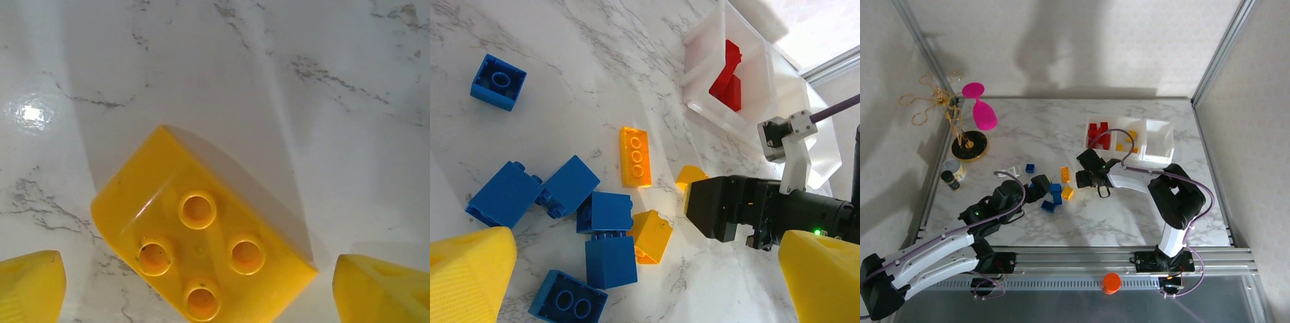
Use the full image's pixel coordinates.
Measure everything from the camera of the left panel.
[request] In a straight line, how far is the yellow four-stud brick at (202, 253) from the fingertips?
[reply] About 0.6 cm
